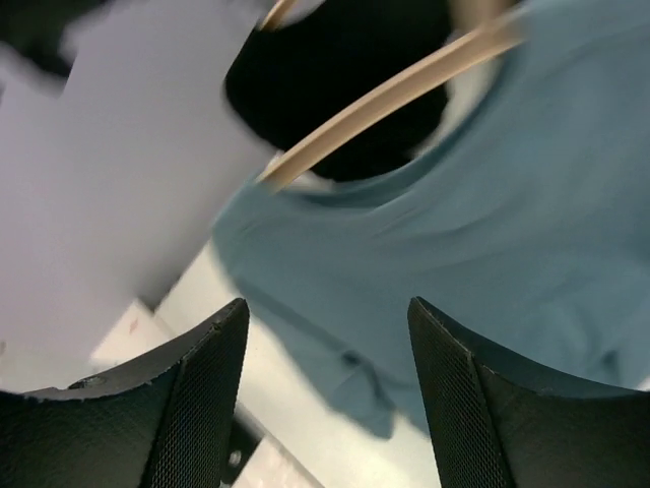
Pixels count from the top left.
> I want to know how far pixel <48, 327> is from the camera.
About 25.9 in.
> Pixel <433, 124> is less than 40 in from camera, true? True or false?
True.
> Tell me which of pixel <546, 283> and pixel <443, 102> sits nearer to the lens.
Pixel <546, 283>.
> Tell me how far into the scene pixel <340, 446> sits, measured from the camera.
About 19.5 in.
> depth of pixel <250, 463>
About 20.7 in.
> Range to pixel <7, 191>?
About 21.6 in.
